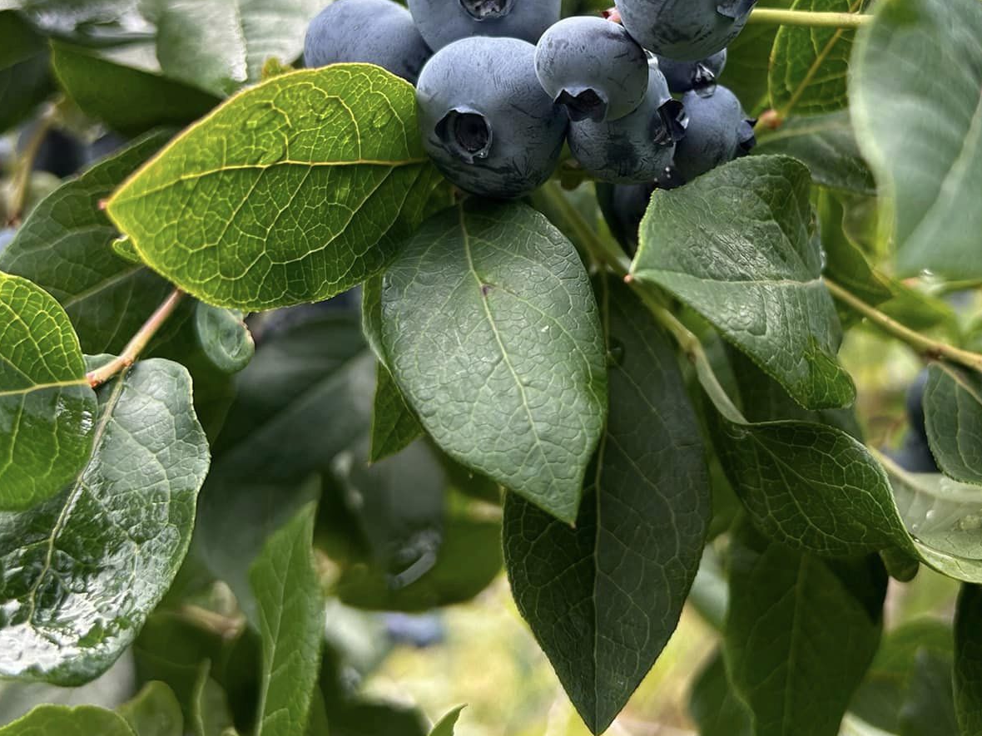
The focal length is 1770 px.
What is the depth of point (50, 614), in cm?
16.6
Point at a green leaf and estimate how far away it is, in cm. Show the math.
Location: (620, 529)
Opposite edges: (582, 716), (657, 328)
Size in the image = sqrt((657 - 582)^2 + (716 - 328)^2) = 395 px
Physical size: about 4.0 cm
Distance from the camera = focal length * physical size / size in the image = 1770 * 4.0 / 395 = 17.9 cm
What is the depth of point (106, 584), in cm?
16.5
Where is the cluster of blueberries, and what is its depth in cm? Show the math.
Location: (570, 61)
Opposite edges: (311, 67), (744, 23)
Size in the image = sqrt((744 - 311)^2 + (67 - 23)^2) = 435 px
Physical size: about 4.1 cm
Distance from the camera = focal length * physical size / size in the image = 1770 * 4.1 / 435 = 16.7 cm
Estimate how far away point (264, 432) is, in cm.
24.3
